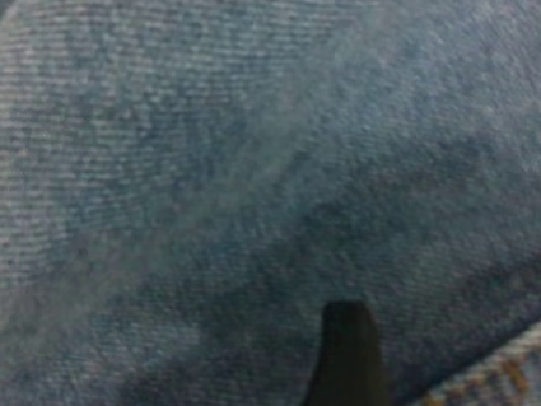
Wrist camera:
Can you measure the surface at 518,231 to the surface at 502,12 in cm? around 3.8 cm
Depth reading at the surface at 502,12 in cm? around 12.5 cm
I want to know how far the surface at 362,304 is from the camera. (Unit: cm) around 12.8 cm
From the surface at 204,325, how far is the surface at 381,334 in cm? around 3.0 cm
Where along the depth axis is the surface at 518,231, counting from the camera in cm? around 13.6 cm
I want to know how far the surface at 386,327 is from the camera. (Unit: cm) around 13.4 cm
